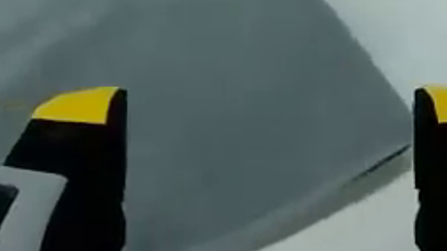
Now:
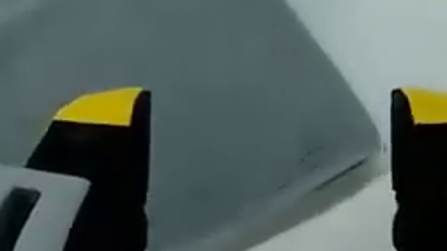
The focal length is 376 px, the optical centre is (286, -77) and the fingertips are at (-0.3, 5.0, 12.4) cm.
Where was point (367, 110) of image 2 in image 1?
[407, 108]
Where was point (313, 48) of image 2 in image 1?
[359, 55]
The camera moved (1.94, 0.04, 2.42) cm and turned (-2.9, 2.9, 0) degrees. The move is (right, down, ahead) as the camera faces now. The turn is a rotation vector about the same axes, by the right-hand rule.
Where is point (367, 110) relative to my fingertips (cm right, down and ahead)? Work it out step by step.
Same point in image 1: (407, 108)
Lens distortion: too large to triangulate
Depth ≈ 17.9 cm
Right of the camera ≈ 4.3 cm
Down from the camera ≈ 9.9 cm
From the fingertips = (right, down, depth) - fingertips = (4.3, 9.9, 17.9) - (-0.3, 5.0, 12.4) = (4.6, 4.9, 5.5) cm
Is that point where the fingertips would close? no
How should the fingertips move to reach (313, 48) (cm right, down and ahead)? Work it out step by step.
Same point in image 1: (359, 55)
Lens distortion: too large to triangulate
Depth ≈ 21.0 cm
Right of the camera ≈ 1.6 cm
Down from the camera ≈ 7.3 cm
From the fingertips = (right, down, depth) - fingertips = (1.6, 7.3, 21.0) - (-0.3, 5.0, 12.4) = (1.9, 2.3, 8.6) cm
Is that point where the fingertips would close? no
